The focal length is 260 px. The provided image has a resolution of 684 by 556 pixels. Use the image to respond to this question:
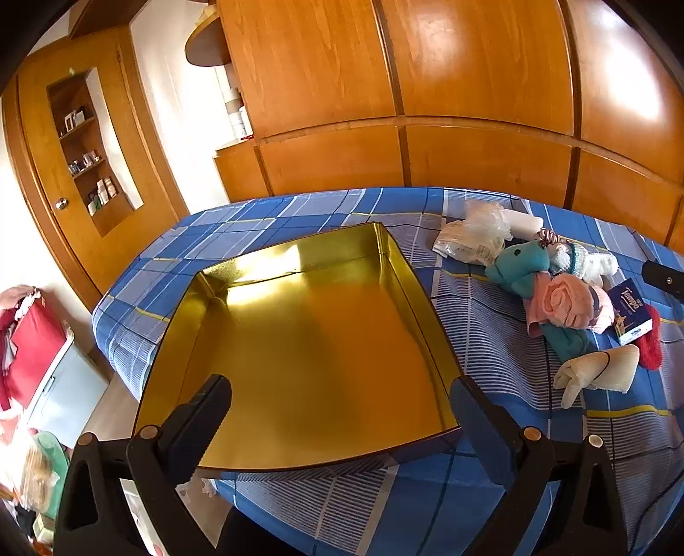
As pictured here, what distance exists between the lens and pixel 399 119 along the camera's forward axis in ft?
1.430

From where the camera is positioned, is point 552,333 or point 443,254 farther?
point 443,254

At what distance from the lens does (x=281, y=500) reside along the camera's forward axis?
0.160 metres

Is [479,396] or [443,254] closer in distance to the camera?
[479,396]

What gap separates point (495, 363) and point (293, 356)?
19.2cm

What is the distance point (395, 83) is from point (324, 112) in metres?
0.171

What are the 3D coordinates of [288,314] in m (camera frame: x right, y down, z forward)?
(-0.061, 0.019, 0.306)

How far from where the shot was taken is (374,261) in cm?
34.7

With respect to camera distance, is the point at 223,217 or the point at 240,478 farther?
the point at 223,217

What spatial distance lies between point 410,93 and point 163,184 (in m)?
1.733

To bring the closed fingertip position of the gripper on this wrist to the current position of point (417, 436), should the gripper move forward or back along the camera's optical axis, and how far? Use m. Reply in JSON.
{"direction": "forward", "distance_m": 0.046}

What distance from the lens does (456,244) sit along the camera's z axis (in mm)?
307

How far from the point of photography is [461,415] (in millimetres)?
91

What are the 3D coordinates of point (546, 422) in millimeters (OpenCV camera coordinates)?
(170, 102, 148)

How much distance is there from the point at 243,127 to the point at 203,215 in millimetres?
480

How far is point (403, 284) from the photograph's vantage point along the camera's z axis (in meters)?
0.288

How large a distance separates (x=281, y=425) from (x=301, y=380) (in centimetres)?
4.8

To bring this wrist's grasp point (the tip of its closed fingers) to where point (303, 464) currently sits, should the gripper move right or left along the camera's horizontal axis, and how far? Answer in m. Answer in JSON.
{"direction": "left", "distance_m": 0.029}

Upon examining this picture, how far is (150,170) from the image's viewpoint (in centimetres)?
126.4

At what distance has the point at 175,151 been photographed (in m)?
1.278

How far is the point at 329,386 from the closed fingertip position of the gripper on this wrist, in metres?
0.107

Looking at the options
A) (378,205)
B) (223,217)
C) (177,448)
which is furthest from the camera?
(223,217)

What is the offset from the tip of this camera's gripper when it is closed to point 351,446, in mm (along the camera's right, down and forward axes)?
(9, 81, 51)

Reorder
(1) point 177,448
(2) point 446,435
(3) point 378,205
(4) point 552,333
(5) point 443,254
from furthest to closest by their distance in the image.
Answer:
(3) point 378,205 → (5) point 443,254 → (4) point 552,333 → (2) point 446,435 → (1) point 177,448

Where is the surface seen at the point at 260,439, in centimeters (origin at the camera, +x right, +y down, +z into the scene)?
(-6.8, 12.2, 19.7)

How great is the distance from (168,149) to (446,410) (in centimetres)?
198.9

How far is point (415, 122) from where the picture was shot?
1.408 ft
